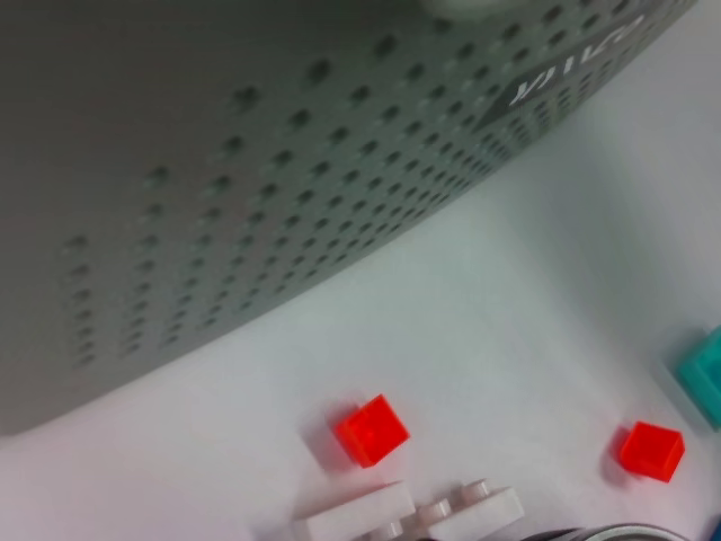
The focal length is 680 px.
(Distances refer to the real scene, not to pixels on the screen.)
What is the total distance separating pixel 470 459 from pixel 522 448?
20 millimetres

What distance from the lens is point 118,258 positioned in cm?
10.2

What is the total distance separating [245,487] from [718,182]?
24.8 centimetres

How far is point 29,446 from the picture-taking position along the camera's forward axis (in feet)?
0.61

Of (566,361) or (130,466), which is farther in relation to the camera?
(566,361)

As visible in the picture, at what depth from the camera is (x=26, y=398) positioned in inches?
5.62

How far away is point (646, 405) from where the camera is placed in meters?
0.26

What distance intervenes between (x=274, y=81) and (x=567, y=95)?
0.15 metres

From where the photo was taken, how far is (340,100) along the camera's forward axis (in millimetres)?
99

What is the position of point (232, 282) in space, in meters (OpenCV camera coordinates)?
(-0.027, 0.002, 0.154)

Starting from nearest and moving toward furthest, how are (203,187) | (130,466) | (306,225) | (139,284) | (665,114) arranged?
(203,187)
(139,284)
(306,225)
(130,466)
(665,114)

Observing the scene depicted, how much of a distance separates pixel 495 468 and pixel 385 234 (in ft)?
0.28

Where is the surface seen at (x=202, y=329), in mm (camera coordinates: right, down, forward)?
(-40, 14, 181)

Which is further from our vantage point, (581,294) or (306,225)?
(581,294)

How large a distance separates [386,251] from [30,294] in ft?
0.52

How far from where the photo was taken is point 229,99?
0.08 metres

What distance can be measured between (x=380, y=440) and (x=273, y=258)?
0.260ft

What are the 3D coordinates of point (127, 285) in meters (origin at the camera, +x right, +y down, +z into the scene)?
(-0.037, 0.002, 0.114)

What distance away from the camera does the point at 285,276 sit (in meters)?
0.18

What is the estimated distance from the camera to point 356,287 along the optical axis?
0.769 ft

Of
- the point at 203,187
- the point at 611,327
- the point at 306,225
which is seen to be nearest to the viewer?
the point at 203,187

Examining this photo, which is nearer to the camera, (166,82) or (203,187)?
(166,82)

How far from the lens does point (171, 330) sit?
162 mm
